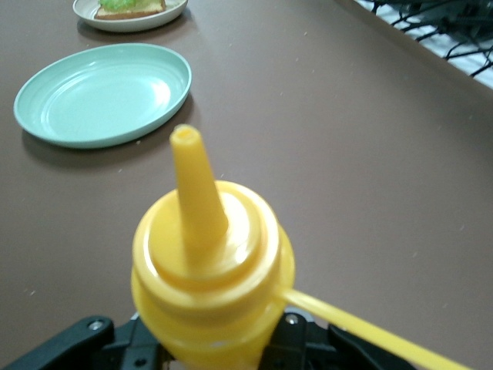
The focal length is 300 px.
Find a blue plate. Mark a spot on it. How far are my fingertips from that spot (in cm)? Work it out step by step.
Where the fingertips would meet: pixel (228, 294), depth: about 16.4 cm
Blue plate: pixel (103, 96), depth: about 36.7 cm
Ahead = object depth - fingertip depth = 36.7 - 16.4 = 20.3 cm
Right of the fingertips: about -16.9 cm
Down from the fingertips: about -17.1 cm
Total distance = sqrt(ahead^2 + right^2 + down^2) = sqrt(20.3^2 + (-16.9)^2 + (-17.1)^2) = 31.5 cm
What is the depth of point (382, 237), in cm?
24.5
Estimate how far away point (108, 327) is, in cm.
10.9
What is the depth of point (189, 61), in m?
0.43
